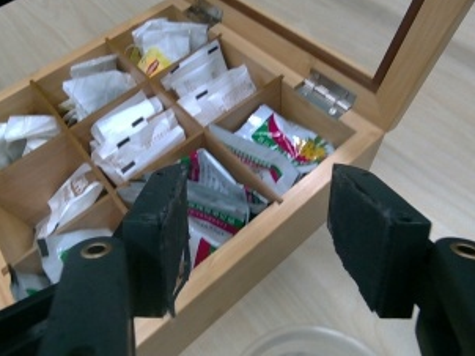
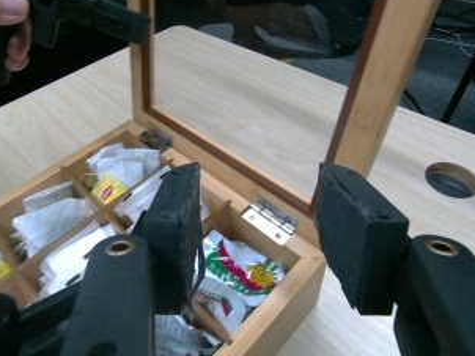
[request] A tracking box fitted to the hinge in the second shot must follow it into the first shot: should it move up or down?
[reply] up
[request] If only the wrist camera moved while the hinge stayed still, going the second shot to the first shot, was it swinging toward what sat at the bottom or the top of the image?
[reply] the bottom
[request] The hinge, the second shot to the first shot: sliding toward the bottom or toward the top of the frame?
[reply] toward the top
